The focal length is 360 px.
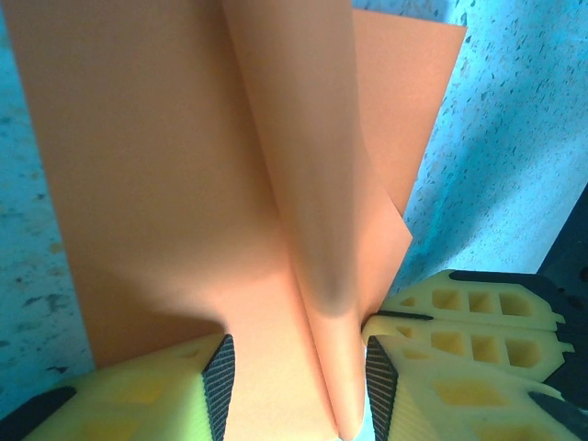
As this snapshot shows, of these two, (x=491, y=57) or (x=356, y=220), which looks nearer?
(x=356, y=220)

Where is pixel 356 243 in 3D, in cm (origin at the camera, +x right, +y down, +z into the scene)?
(1.7, 0.6, 9.6)

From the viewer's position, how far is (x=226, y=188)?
2.76 inches

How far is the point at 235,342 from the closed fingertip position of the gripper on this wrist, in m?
0.017

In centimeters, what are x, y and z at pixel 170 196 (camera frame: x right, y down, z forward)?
(-2.2, -0.4, 6.3)

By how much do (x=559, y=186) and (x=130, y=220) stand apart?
39.6 centimetres

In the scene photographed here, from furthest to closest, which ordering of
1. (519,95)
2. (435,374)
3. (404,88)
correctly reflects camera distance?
(519,95) > (404,88) > (435,374)

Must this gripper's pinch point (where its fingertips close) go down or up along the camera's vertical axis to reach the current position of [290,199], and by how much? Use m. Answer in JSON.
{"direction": "up", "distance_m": 0.038}

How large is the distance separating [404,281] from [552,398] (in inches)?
4.16

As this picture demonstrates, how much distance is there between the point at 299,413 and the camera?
14.6 cm

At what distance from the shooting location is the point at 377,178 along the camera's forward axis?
101 millimetres

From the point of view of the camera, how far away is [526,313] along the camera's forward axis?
0.130m

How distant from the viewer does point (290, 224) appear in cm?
7.9

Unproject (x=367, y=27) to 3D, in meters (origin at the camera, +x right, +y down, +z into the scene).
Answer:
(0.015, -0.041, 0.075)

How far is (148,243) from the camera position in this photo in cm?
6.4

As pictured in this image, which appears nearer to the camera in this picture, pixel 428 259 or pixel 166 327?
pixel 166 327

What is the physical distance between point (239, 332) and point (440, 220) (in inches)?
4.27

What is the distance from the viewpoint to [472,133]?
14.1 cm

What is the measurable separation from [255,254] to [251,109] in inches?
1.34

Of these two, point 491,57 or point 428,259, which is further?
point 428,259

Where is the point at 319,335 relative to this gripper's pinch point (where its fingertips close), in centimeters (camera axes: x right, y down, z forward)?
(0.6, 0.1, 1.6)

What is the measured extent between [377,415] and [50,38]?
0.300 ft

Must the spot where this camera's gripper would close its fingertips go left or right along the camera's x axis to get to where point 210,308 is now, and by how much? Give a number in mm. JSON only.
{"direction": "left", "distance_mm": 21}

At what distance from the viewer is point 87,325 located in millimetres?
64

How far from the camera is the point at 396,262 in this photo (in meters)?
0.128

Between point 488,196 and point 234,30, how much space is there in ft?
0.598

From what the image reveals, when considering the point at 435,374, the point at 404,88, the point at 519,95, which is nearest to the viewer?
the point at 435,374
